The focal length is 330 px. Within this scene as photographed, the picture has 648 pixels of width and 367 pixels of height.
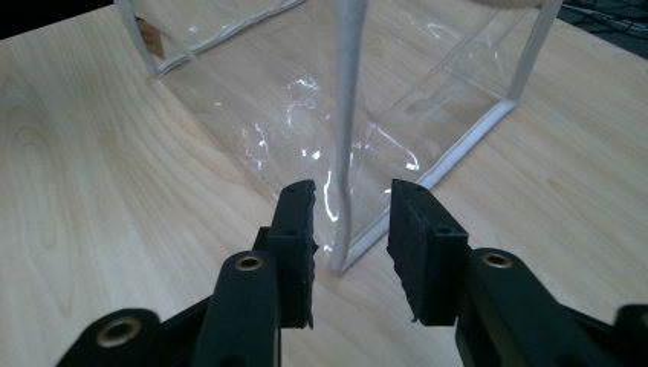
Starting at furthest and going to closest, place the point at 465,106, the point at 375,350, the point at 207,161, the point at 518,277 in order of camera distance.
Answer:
the point at 465,106 → the point at 207,161 → the point at 375,350 → the point at 518,277

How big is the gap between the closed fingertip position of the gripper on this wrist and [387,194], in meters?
0.116

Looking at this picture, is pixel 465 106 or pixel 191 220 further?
pixel 465 106

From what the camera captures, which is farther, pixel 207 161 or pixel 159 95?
pixel 159 95

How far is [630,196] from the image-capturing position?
219mm

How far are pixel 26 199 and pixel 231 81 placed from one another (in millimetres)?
170

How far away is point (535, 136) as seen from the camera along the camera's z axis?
24.9 centimetres

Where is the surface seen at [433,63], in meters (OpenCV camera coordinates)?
(0.099, -0.108, 0.299)

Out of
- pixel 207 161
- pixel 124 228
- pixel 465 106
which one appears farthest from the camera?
pixel 465 106

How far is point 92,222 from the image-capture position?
214 mm

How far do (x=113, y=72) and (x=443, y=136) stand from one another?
292mm

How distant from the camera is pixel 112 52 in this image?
31.5 cm

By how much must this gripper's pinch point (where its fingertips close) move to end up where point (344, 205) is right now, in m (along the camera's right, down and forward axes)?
(0.005, 0.008, 0.103)

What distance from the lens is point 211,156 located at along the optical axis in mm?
241

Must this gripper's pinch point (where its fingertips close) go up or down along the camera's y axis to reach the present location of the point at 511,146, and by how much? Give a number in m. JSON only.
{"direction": "up", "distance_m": 0.034}

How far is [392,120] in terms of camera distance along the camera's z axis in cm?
26.1

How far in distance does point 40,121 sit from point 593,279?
1.329 ft

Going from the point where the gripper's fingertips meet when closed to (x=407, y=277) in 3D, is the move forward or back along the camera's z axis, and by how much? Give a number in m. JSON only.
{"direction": "back", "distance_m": 0.026}

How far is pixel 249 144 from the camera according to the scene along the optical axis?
248 mm

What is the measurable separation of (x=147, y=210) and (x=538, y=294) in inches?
8.66

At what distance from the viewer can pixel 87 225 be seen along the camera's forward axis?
21.2 cm

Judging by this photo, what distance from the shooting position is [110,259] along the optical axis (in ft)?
0.652

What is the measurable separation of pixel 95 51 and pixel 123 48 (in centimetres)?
2.5

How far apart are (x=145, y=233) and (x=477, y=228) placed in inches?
8.19

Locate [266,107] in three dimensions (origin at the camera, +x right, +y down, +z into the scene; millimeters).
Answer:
(-46, -61, 269)

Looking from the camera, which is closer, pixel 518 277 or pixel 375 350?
pixel 518 277

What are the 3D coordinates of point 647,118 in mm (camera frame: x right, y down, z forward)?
(252, -51, 258)
